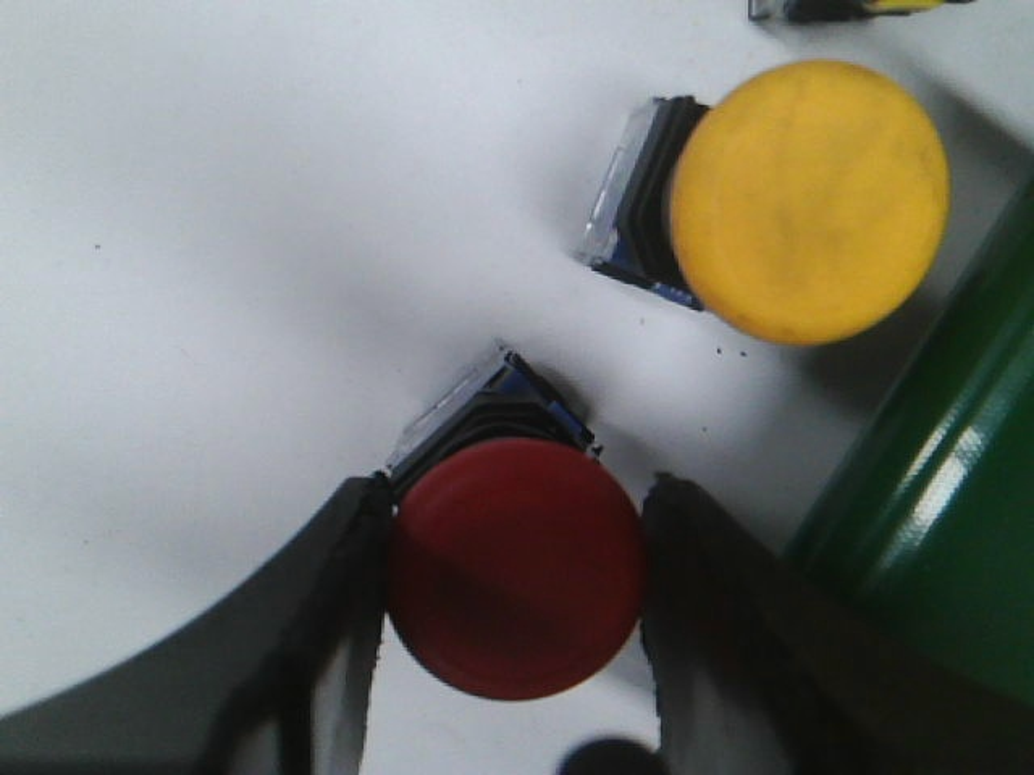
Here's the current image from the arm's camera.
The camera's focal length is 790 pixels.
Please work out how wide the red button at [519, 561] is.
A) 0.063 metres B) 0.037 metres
B) 0.037 metres
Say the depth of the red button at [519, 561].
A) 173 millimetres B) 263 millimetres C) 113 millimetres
C) 113 millimetres
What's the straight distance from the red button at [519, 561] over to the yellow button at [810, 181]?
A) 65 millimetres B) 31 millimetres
A) 65 millimetres
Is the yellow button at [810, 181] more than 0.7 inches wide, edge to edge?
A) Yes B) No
A) Yes
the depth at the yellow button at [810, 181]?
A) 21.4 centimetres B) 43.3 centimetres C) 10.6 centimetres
C) 10.6 centimetres
